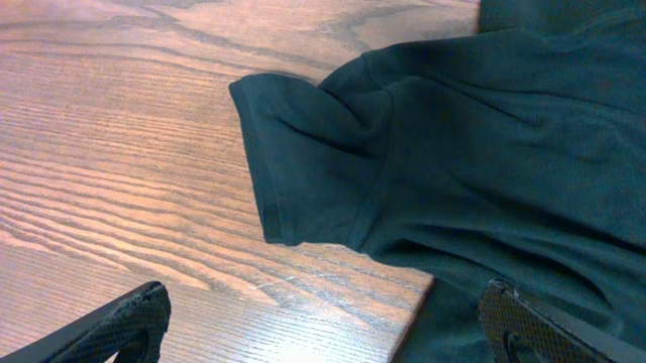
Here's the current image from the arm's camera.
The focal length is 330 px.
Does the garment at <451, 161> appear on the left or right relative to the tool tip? right
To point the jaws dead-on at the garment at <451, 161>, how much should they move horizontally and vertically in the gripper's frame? Right: 4.1 inches; down: 1.3 inches.
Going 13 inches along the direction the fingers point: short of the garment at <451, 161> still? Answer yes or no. No.
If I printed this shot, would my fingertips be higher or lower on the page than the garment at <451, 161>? Lower.
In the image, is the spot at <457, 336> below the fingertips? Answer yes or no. Yes.
